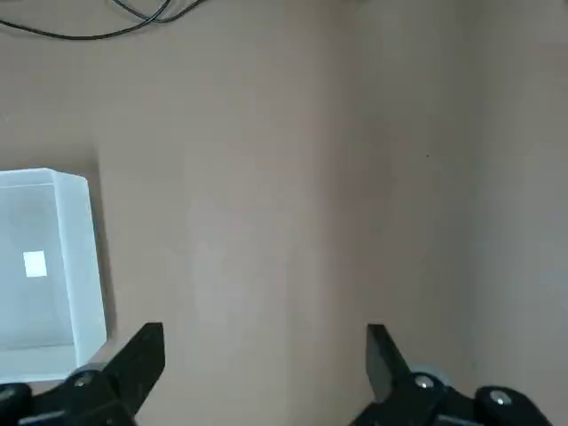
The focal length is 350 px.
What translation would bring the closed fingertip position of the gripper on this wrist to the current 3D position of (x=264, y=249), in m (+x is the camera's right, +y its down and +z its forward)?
(-0.028, 0.006, 0.457)

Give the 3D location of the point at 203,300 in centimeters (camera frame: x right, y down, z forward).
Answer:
(-14.7, 14.9, 62.0)

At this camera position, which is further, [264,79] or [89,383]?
[264,79]

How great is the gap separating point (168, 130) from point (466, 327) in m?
0.638

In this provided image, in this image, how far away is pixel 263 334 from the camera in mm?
623

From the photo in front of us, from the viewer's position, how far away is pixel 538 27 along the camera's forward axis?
58.6 centimetres

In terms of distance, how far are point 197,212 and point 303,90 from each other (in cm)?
28.3

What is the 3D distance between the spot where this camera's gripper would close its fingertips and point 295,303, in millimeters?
475

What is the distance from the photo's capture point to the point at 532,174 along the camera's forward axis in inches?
23.66

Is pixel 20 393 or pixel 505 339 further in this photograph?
pixel 505 339

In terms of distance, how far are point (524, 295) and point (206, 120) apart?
64.7cm

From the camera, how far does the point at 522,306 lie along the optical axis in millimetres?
616

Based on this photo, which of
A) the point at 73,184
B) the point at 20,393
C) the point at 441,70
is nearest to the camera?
the point at 20,393

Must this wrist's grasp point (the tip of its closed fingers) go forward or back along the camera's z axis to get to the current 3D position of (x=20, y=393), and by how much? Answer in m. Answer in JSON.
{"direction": "back", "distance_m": 0.064}

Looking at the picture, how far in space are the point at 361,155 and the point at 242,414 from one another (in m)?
0.519

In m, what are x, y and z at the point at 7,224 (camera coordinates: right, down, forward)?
(-0.498, 0.011, 0.611)

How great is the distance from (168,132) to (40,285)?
36.3cm

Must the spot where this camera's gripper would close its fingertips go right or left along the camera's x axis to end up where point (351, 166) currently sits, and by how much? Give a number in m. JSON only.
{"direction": "right", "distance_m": 0.123}

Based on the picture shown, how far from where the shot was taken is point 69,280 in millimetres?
520

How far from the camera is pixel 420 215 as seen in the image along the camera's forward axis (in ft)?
1.994

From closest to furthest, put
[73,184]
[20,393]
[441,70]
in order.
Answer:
[20,393] → [73,184] → [441,70]

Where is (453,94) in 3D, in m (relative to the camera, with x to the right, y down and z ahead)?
(0.293, -0.215, 0.594)

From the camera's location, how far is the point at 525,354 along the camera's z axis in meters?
0.622

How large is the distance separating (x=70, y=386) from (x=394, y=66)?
636 mm

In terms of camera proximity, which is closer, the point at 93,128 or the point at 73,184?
the point at 73,184

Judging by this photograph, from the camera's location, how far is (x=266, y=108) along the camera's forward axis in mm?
597

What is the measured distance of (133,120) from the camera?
59.9 centimetres
